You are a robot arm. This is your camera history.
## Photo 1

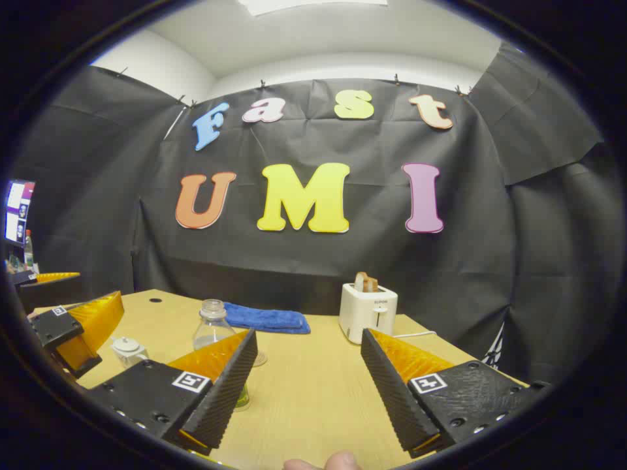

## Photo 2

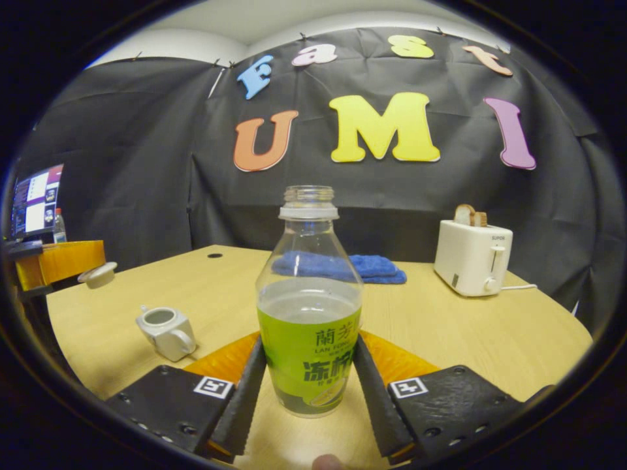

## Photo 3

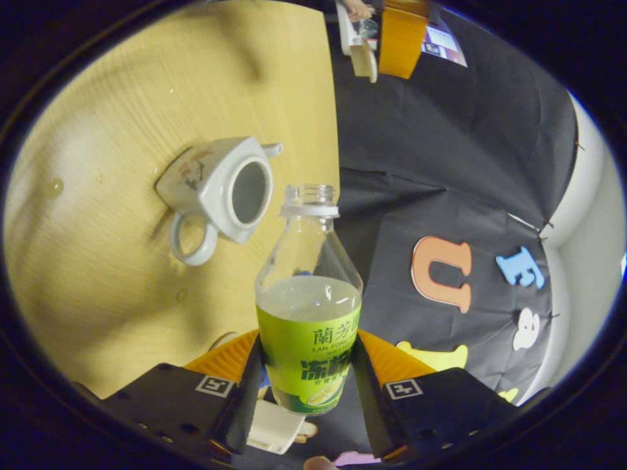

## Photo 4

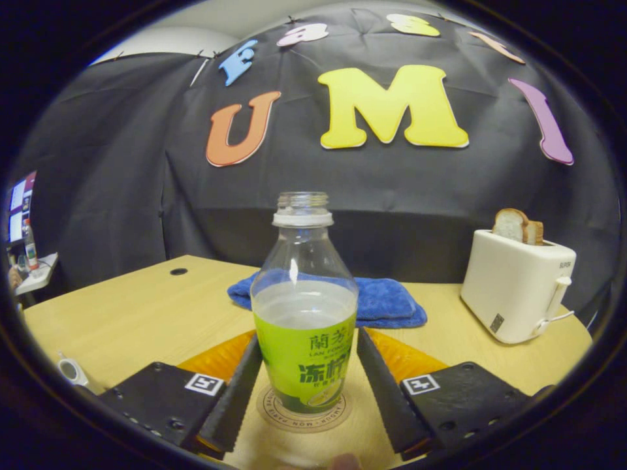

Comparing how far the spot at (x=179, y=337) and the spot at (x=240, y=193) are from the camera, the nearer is the spot at (x=179, y=337).
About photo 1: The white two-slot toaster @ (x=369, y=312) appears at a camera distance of twenty inches.
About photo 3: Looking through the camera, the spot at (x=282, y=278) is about four inches away.
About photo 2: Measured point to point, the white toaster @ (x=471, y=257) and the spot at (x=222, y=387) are nineteen inches apart.
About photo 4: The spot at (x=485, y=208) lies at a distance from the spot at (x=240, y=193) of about twenty-six inches.
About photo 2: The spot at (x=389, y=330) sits eleven inches from the camera.
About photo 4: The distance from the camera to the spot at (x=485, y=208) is fifteen inches.
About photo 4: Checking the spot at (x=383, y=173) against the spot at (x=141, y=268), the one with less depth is the spot at (x=383, y=173).
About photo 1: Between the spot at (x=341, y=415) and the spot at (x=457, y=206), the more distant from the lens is the spot at (x=457, y=206).
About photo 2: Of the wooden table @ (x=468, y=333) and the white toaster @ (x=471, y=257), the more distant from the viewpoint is the white toaster.
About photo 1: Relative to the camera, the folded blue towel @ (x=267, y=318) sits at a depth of twenty-five inches.
